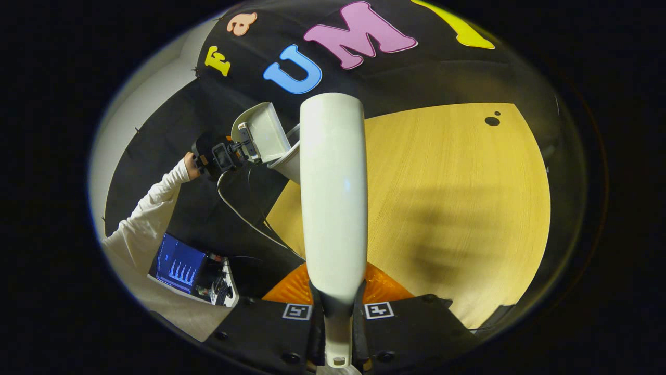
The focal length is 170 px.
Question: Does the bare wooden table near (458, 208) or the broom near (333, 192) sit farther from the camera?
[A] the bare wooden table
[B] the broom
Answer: [A] the bare wooden table

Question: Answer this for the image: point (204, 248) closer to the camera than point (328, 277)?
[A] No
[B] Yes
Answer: [A] No

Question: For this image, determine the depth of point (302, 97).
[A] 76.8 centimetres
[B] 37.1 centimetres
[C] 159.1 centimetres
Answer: [A] 76.8 centimetres

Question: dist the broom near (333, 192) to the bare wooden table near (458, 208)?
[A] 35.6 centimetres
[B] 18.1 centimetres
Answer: [A] 35.6 centimetres

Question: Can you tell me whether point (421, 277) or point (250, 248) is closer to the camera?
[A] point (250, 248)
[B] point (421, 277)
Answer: [B] point (421, 277)

